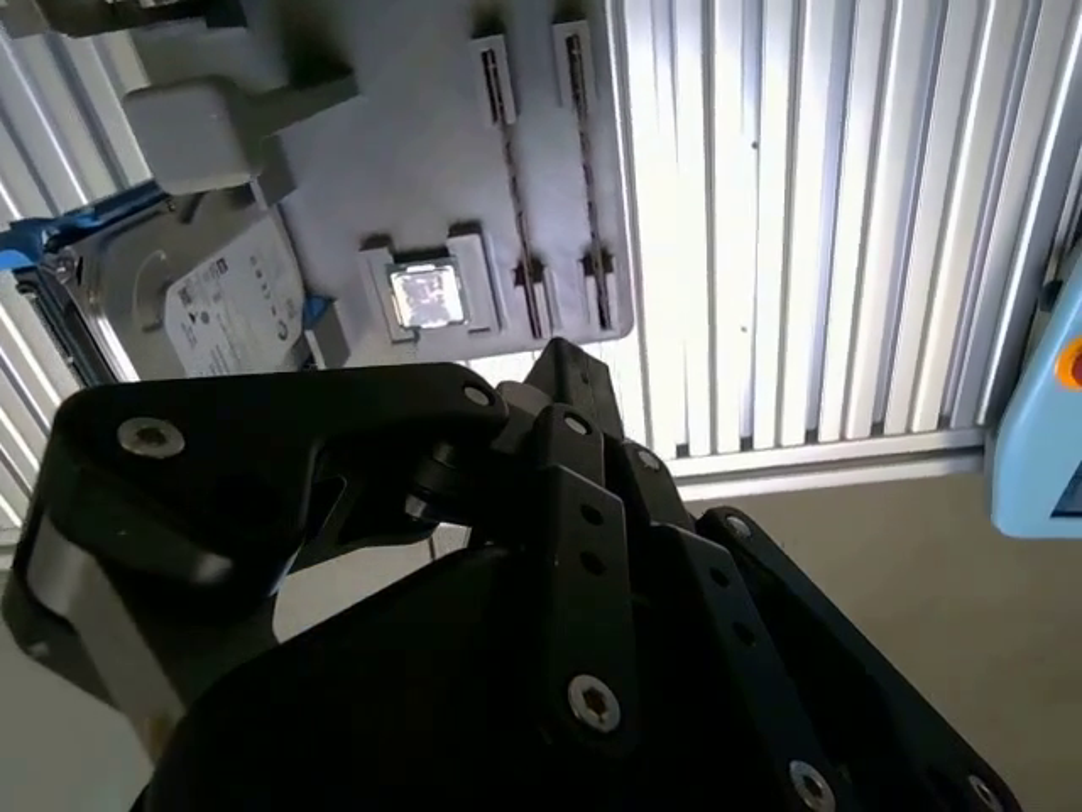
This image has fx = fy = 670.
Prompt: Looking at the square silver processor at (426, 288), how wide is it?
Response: Roughly 3.8 cm

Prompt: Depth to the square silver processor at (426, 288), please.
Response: Roughly 34.5 cm

